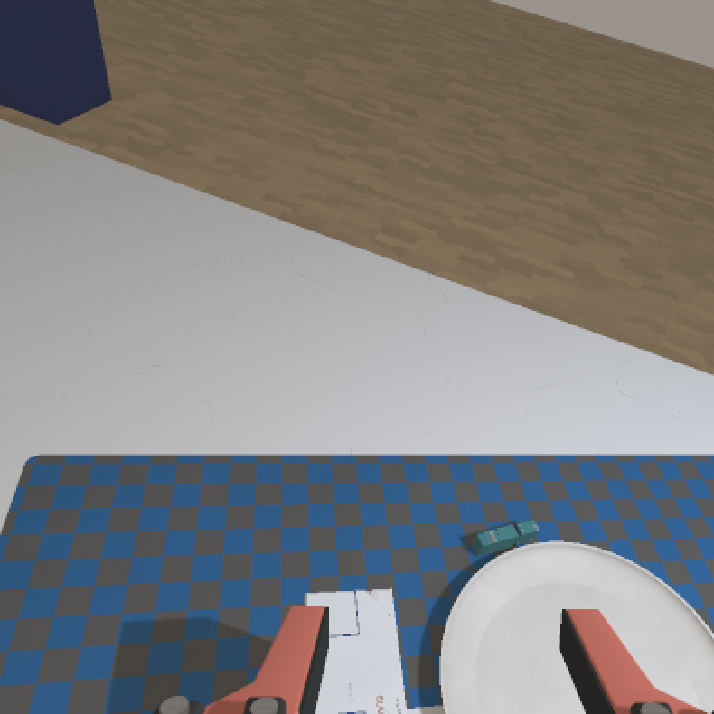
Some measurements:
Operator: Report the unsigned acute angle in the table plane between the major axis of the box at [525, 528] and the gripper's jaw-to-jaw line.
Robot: About 22°
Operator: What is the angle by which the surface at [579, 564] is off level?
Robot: About 24°
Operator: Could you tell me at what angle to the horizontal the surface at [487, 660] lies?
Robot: About 0°
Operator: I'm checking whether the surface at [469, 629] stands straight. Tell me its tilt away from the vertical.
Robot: About 70°
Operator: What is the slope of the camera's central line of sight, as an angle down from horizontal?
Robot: About 43°
